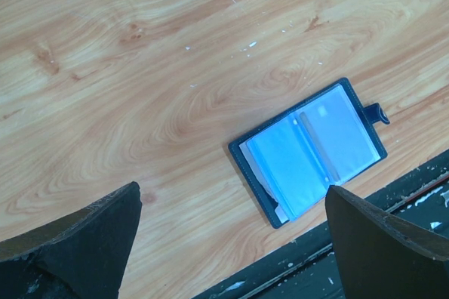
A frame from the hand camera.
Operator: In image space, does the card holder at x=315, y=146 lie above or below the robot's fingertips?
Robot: In the photo, the card holder at x=315, y=146 is above the robot's fingertips.
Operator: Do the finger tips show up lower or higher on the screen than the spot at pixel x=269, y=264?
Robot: In the photo, the finger tips appear higher than the spot at pixel x=269, y=264.
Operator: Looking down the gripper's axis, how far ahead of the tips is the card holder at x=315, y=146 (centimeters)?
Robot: 14.6 centimeters.
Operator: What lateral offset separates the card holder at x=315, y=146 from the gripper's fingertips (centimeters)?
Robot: 8.6 centimeters to the right, approximately.
